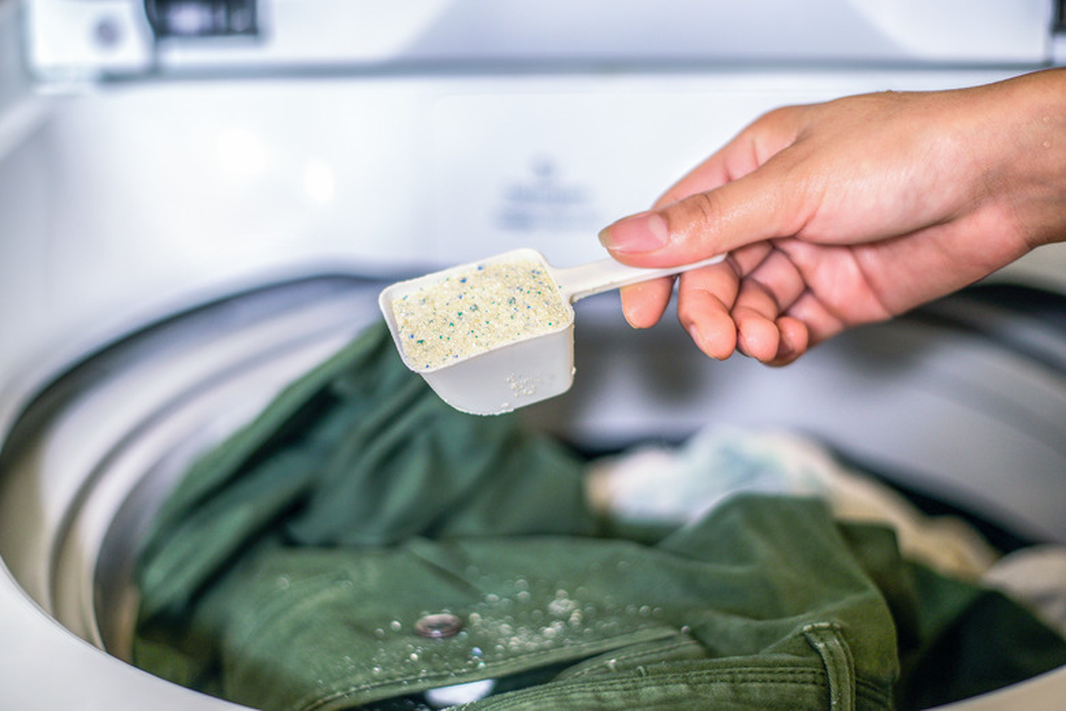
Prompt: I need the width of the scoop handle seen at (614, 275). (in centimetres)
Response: 0.8 cm

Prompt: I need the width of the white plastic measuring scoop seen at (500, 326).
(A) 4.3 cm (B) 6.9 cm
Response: (A) 4.3 cm

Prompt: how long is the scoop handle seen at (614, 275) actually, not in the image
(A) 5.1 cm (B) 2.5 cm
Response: (A) 5.1 cm

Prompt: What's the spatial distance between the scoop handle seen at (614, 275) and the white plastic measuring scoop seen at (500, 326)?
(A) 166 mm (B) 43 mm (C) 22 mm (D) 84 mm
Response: (B) 43 mm

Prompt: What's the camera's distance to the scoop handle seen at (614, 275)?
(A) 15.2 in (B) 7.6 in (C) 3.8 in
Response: (A) 15.2 in

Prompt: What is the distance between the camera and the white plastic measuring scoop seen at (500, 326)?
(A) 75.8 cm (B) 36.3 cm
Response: (B) 36.3 cm

